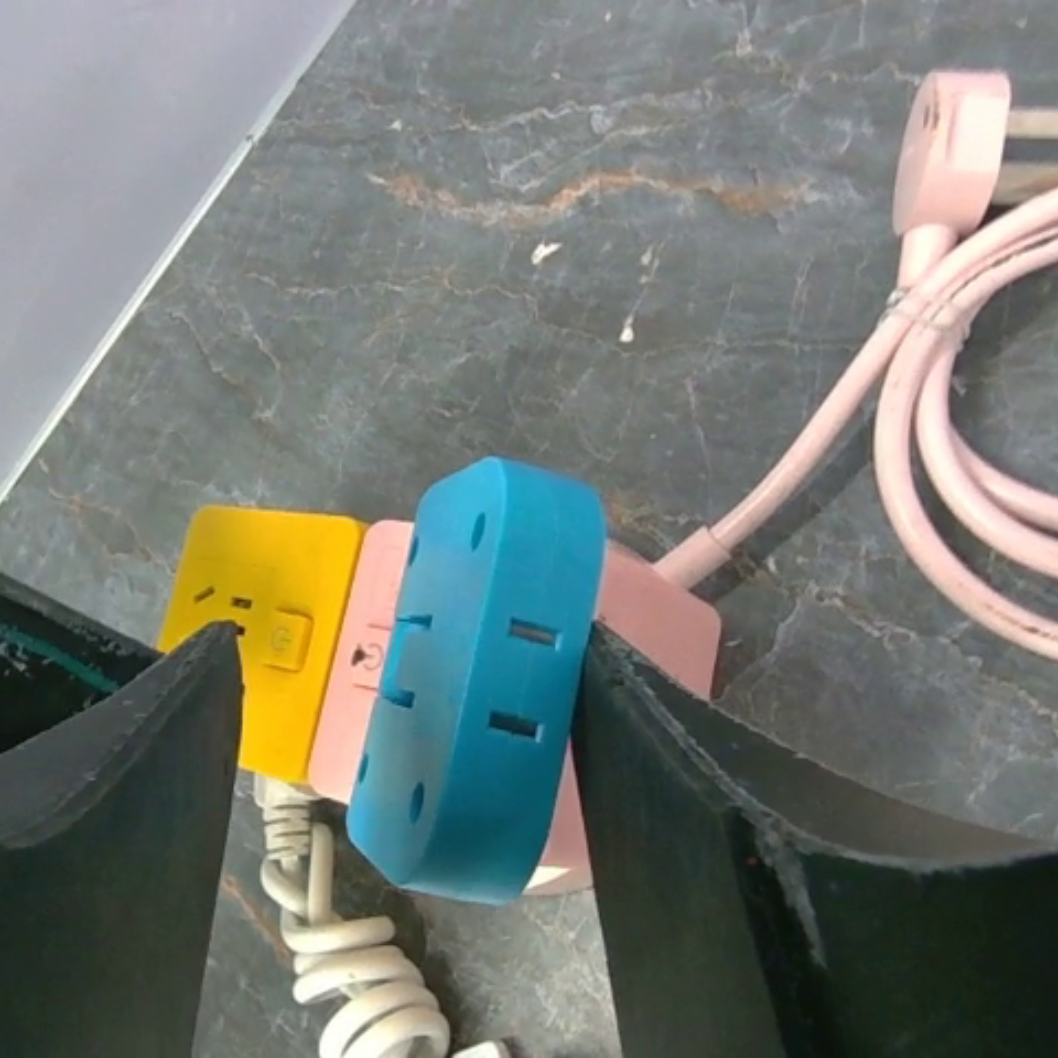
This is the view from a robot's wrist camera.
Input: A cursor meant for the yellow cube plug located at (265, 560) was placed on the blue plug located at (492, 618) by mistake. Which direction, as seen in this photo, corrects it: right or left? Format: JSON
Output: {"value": "left"}
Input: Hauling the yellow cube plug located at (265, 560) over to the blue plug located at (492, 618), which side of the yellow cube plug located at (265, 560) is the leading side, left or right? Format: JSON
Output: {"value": "right"}
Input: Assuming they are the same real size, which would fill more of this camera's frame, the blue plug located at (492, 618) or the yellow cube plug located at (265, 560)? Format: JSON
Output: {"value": "the blue plug"}
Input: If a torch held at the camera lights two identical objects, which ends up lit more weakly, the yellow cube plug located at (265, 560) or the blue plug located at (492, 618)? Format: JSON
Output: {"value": "the yellow cube plug"}
